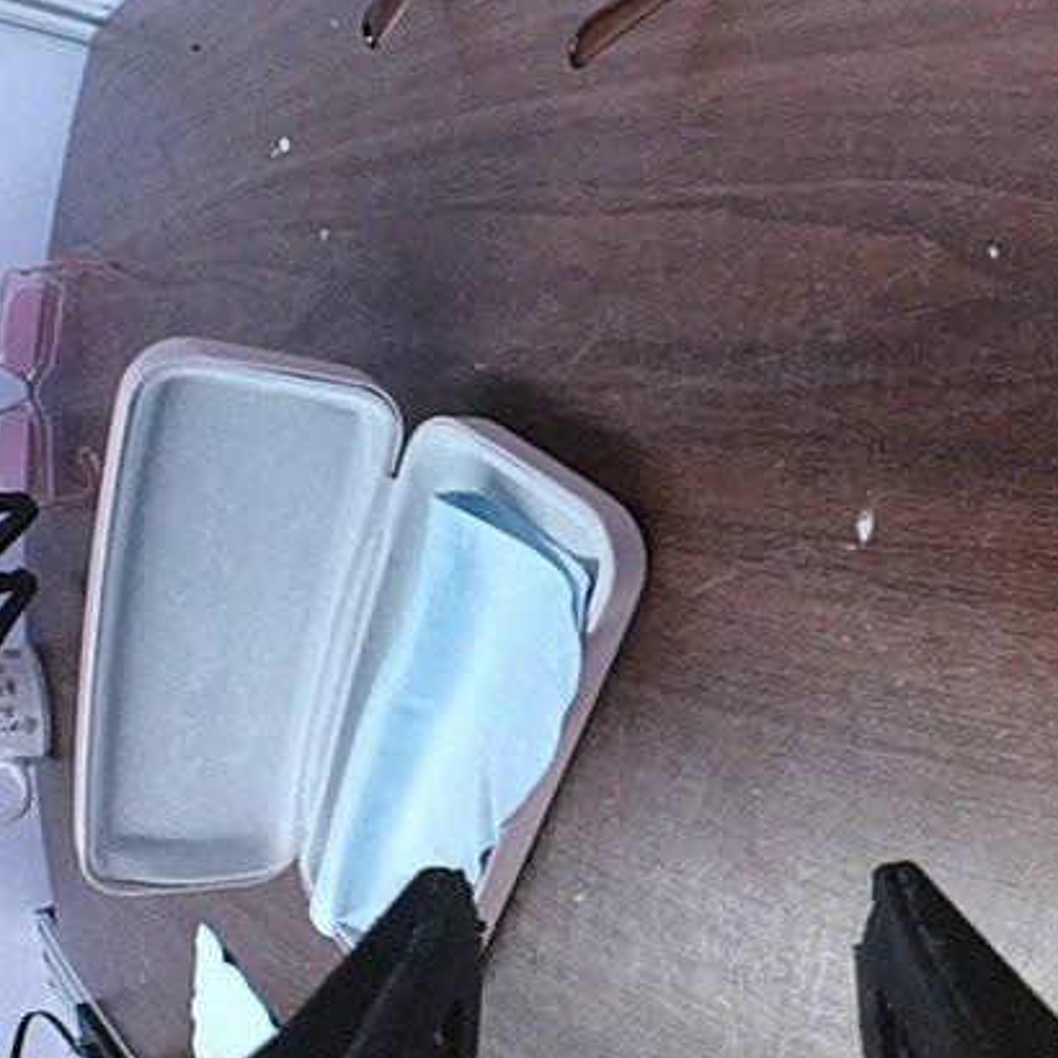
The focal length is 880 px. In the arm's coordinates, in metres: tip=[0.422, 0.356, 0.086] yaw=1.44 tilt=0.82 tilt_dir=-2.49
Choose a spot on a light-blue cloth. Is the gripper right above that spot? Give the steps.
Light-blue cloth: at (460, 731)
Spot straight below the gripper: (899, 778)
Error right in the picture ≈ -0.106 m
Error up in the picture ≈ -0.001 m
Picture right, in the arm's axes = (cos(yaw), sin(yaw)) = (cos(1.44), sin(1.44)) = (0.130, 0.991)
Picture up, in the arm's axes = (-sin(yaw), cos(yaw)) = (-0.991, 0.130)
Move = error right × picture right + error up × picture up = -0.106 × (0.130, 0.991) + (-0.001) × (-0.991, 0.130) = (-0.013, -0.105) m
Target = tip + move = (0.422, 0.356) + (-0.013, -0.105) = (0.409, 0.251) m
Distance to move = √((-0.013)² + (-0.105)²) = 0.106 m
Lined up (within 0.02 m)? 0.106 ≥ 0.02, so no
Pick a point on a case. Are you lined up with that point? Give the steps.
Case: at (269, 491)
Spot straight below the gripper: (899, 778)
Error right in the picture ≈ -0.128 m
Error up in the picture ≈ 0.057 m
Picture right, in the arm's axes = (cos(yaw), sin(yaw)) = (cos(1.44), sin(1.44)) = (0.130, 0.991)
Picture up, in the arm's axes = (-sin(yaw), cos(yaw)) = (-0.991, 0.130)
Move = error right × picture right + error up × picture up = -0.128 × (0.130, 0.991) + 0.057 × (-0.991, 0.130) = (-0.073, -0.119) m
Target = tip + move = (0.422, 0.356) + (-0.073, -0.119) = (0.349, 0.237) m
Distance to move = √((-0.073)² + (-0.119)²) = 0.140 m
Lined up (within 0.02 m)? 0.140 ≥ 0.02, so no
